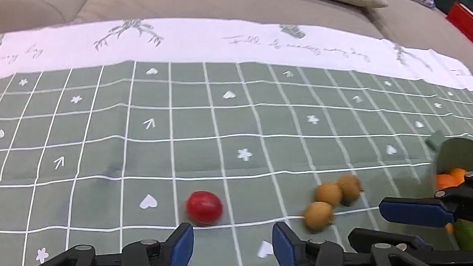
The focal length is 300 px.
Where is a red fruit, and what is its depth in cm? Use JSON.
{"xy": [204, 208], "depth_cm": 23.5}
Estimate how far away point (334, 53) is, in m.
0.479
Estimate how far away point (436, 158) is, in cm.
22.5
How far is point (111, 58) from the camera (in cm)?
38.3
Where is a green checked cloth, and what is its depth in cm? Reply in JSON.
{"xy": [71, 139], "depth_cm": 28.0}
